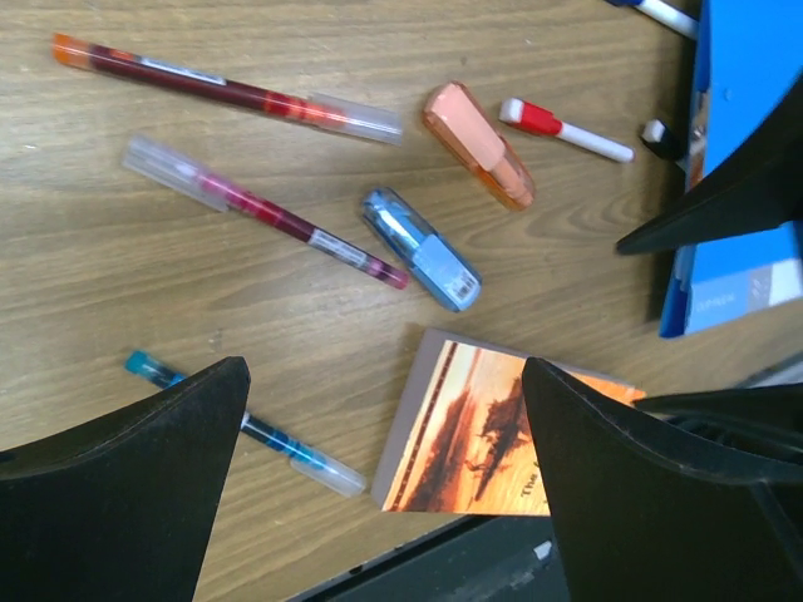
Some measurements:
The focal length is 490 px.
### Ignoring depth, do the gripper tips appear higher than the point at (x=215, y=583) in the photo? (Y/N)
Y.

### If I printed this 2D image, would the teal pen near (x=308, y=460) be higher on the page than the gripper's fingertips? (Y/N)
N.

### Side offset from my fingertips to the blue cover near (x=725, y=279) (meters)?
right 0.25

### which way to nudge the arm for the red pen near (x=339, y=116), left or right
left

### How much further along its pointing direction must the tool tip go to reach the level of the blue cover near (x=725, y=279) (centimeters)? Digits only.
17

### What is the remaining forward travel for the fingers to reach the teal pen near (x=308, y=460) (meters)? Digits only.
0.02

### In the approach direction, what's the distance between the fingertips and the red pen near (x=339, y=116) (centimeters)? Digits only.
14

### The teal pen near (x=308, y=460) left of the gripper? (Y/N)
Y.

